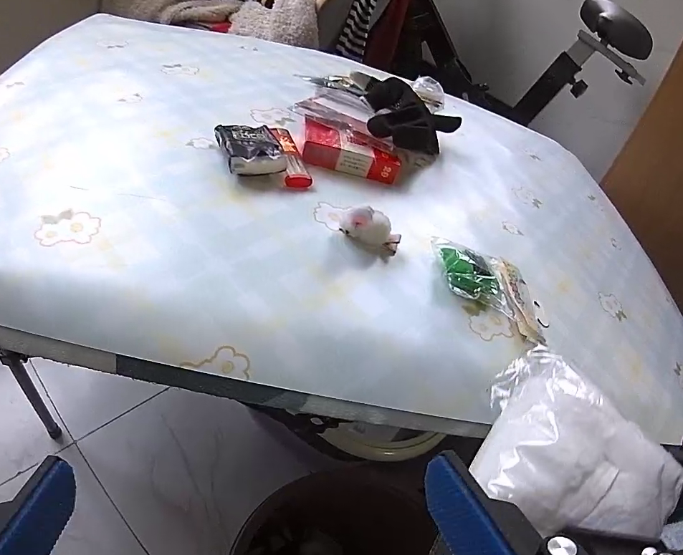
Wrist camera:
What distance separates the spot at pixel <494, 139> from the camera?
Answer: About 59.6 centimetres.
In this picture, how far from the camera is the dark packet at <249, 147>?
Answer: About 33.3 centimetres.
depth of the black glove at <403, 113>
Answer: About 40.1 centimetres.
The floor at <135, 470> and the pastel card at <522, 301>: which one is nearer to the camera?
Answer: The pastel card.
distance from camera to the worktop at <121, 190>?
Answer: About 28.8 centimetres.
